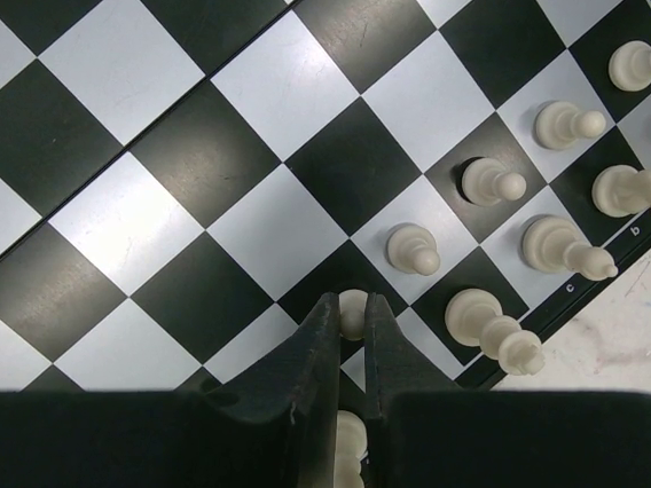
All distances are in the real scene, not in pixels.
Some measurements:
Question: Report the point-to-point distance between pixel (445, 296) and pixel (173, 2).
Answer: ~12.2 cm.

Question: Any idea how far pixel (179, 16) is from pixel (426, 42)?
Answer: ~7.3 cm.

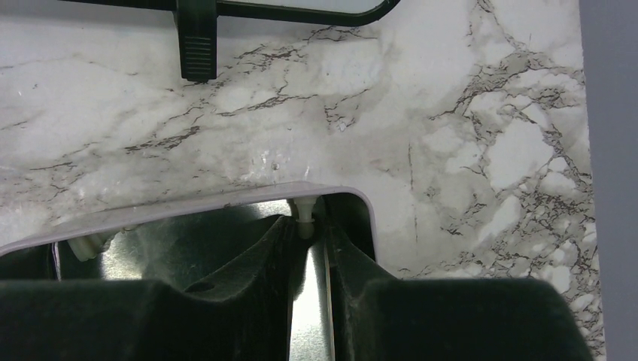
Question: Report the point-to-point distance between pixel (41, 142) and pixel (135, 170).
Answer: ~3.4 cm.

Question: Any idea how far pixel (399, 63) is from pixel (499, 68)?
Answer: ~7.2 cm.

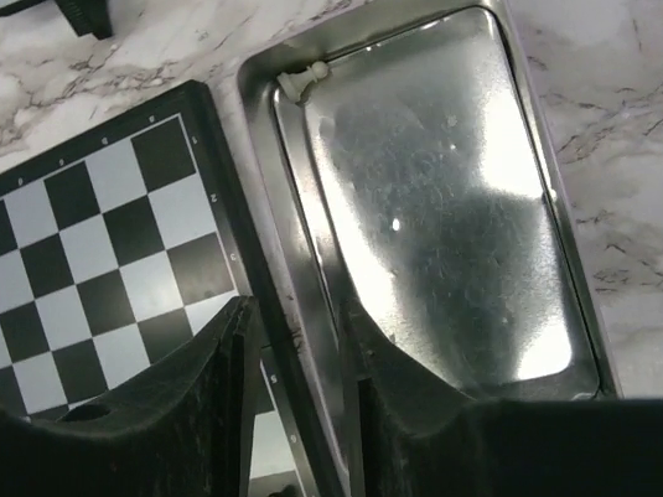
Question: Report the point-to-point distance between pixel (198, 280) and pixel (596, 382).
Answer: ~19.6 cm.

Question: Any idea how far pixel (202, 483) is from pixel (518, 181)?
Answer: ~20.9 cm.

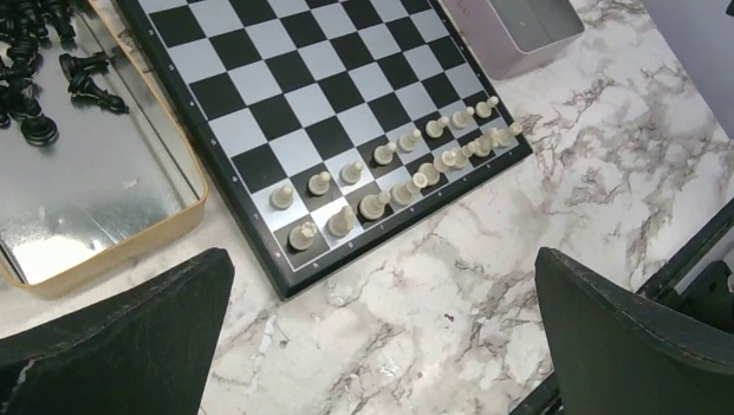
Question: Report the point-to-point distance between pixel (109, 264) and pixel (255, 170).
Answer: ~11.4 cm.

Question: Any idea how far pixel (270, 403) is from pixel (338, 0)?
Answer: ~33.9 cm.

